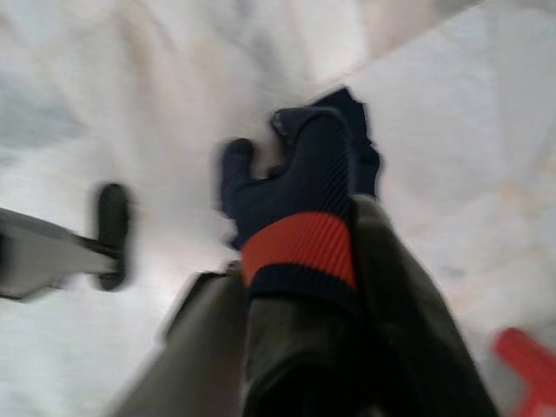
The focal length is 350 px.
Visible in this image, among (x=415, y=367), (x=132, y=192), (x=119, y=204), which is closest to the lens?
(x=415, y=367)

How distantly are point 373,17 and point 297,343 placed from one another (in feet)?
2.223

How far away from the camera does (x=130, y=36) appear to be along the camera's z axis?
0.601 meters

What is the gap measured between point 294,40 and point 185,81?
0.207 meters

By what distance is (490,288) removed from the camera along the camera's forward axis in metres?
0.745

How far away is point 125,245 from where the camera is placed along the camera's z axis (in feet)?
1.857

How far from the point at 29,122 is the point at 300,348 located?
0.710 m

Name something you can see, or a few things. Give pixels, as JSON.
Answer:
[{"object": "red band", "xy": [300, 234]}]

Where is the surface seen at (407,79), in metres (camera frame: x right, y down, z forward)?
(0.236, -0.232, 0.647)

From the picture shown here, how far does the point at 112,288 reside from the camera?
542 millimetres

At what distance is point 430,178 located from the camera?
0.675 metres

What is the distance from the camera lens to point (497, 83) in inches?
26.16

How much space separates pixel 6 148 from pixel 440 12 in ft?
2.660

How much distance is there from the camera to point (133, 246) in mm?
653

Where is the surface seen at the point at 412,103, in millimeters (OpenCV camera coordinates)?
(248, -189, 653)

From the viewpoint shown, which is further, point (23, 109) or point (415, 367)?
point (23, 109)

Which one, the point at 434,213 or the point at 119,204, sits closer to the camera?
the point at 119,204

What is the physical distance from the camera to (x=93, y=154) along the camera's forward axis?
626 millimetres
